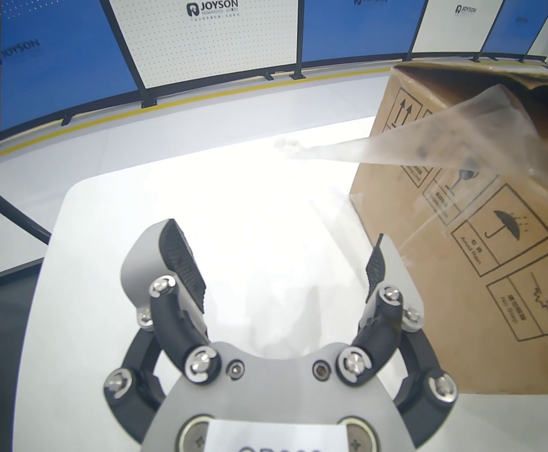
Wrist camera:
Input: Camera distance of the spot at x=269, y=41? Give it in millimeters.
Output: 1801 mm
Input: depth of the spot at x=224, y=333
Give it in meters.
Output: 0.199 m
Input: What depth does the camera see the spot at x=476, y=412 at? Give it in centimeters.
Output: 15.0 cm
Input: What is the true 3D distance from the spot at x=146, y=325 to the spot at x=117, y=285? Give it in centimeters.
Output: 19.8 cm
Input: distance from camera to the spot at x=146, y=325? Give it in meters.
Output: 0.080 m
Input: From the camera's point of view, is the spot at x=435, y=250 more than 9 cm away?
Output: Yes
